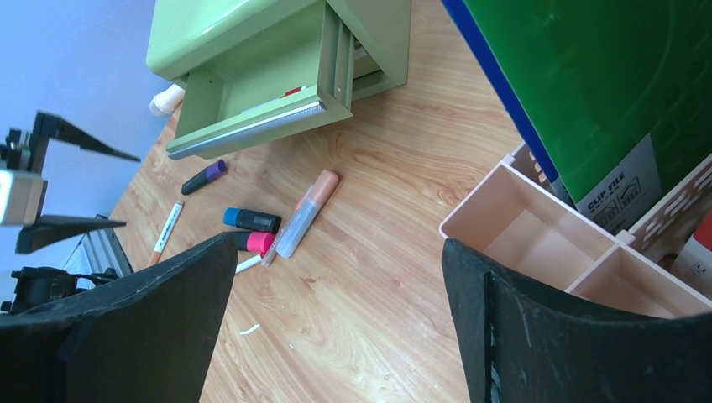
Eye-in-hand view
In which direction and by how much should the end effector translate sideways to align with the drawer near <270, 91> in inches? Roughly is fine. -> 4 inches left
how far from the beige organiser near <510, 220> are the gripper tips right now
I need it in inches. Roughly is fine. -> approximately 8 inches
What's the approach distance from the fingertips to the drawer near <270, 91> in inches? Roughly is fine. -> approximately 12 inches
